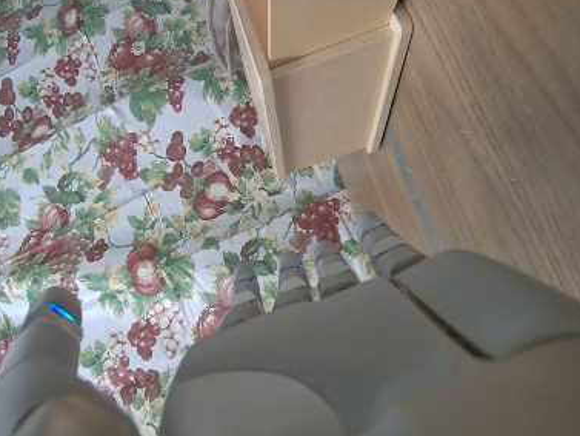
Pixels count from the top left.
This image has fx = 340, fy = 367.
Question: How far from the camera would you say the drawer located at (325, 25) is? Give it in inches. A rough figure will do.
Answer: 9

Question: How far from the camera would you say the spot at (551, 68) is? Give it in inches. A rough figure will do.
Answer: 7

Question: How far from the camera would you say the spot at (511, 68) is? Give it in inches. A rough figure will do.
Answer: 7

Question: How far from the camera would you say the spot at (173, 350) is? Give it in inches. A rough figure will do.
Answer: 22

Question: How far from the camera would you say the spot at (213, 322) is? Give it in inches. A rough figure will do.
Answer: 22

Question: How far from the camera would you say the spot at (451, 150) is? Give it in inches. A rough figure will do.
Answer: 10

